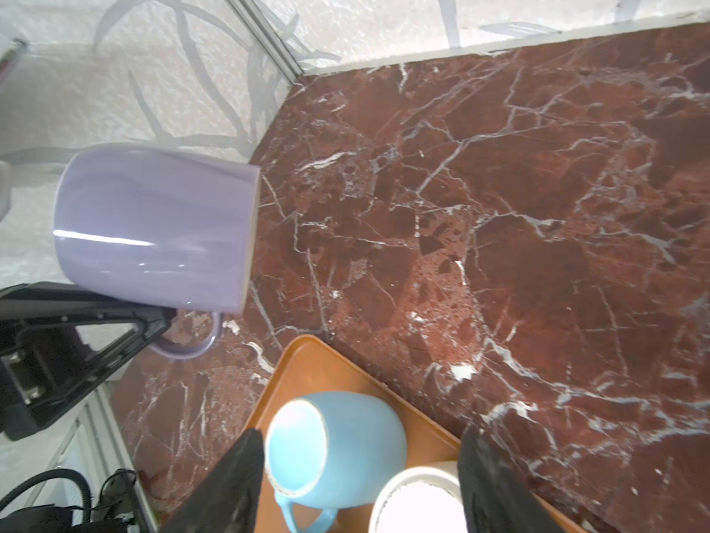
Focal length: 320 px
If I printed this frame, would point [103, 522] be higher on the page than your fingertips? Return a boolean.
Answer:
False
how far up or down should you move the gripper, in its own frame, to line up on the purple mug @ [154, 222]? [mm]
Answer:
34 millimetres up
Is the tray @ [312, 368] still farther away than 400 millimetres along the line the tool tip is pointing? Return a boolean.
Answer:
False
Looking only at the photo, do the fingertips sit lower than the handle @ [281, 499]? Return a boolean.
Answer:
False
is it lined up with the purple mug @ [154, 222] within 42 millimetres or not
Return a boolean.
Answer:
False
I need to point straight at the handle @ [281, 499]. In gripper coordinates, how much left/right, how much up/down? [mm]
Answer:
51 millimetres left, then 154 millimetres down
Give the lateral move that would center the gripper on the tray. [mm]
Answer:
46 millimetres left
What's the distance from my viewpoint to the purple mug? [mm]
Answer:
156 millimetres
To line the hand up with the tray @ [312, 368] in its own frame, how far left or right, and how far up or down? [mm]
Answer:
46 millimetres left, then 180 millimetres down
